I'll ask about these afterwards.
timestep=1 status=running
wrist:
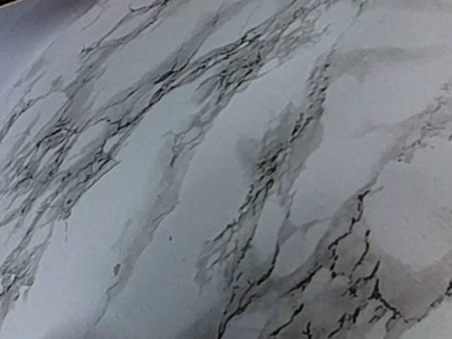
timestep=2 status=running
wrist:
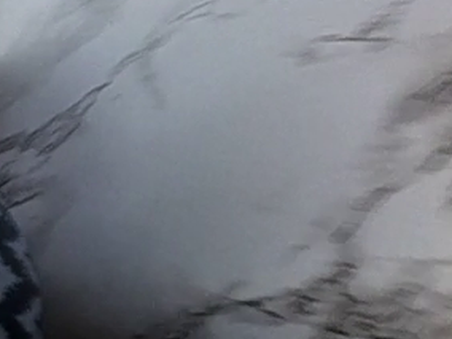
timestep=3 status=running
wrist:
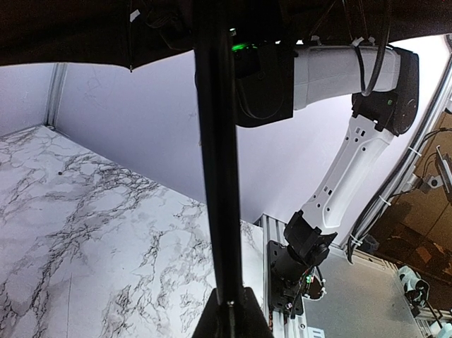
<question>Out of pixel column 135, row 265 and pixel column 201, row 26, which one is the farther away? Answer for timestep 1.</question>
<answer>Pixel column 201, row 26.</answer>
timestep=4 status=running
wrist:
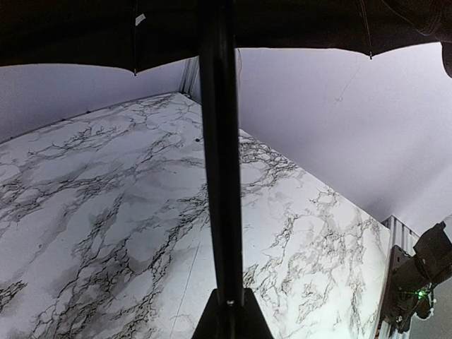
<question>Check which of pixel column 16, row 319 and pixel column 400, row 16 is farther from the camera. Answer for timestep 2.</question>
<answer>That's pixel column 400, row 16.</answer>
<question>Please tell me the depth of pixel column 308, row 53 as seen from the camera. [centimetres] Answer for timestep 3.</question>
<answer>It's about 17.4 cm away.</answer>
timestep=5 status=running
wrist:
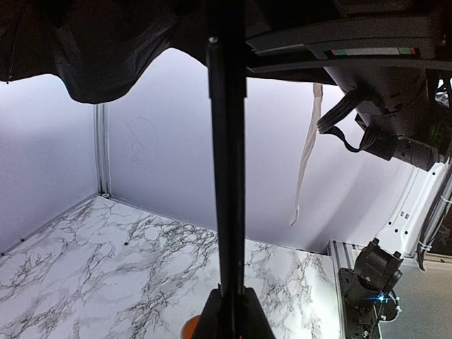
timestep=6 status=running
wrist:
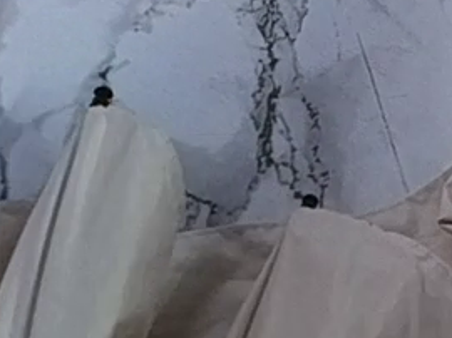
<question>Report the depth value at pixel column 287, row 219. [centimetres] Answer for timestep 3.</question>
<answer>Close to 66.2 cm.</answer>
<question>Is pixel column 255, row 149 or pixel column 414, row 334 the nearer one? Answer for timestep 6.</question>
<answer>That would be pixel column 414, row 334.</answer>
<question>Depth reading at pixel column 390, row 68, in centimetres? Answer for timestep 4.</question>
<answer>I'd say 40.1 cm.</answer>
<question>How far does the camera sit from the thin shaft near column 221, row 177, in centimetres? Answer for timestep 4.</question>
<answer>Close to 5.1 cm.</answer>
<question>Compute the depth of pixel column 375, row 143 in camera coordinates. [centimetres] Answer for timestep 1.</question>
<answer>Roughly 17.1 cm from the viewpoint.</answer>
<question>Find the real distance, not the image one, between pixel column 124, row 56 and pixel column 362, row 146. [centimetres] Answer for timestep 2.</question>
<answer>8.5 cm or so.</answer>
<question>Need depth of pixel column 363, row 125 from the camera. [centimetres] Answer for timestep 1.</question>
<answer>Roughly 17.8 cm.</answer>
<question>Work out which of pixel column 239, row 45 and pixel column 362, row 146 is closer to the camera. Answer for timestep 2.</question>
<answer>Going with pixel column 362, row 146.</answer>
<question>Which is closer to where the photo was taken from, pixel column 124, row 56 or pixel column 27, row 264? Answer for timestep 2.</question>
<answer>Going with pixel column 27, row 264.</answer>
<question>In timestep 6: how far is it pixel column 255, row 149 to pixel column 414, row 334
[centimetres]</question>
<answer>roughly 7.7 cm</answer>
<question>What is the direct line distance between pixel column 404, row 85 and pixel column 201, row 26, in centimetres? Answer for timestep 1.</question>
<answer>14.6 cm or so.</answer>
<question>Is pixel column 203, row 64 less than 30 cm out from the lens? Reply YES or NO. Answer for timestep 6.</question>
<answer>YES</answer>
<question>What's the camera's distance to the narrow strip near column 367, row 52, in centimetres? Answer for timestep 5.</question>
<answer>I'd estimate 6.0 cm.</answer>
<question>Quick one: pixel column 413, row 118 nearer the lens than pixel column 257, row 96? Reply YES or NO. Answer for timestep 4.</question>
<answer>YES</answer>
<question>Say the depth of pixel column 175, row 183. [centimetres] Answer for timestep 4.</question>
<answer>Looks like 39.6 cm.</answer>
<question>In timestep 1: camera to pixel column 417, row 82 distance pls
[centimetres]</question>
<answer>Estimated at 17.6 cm.</answer>
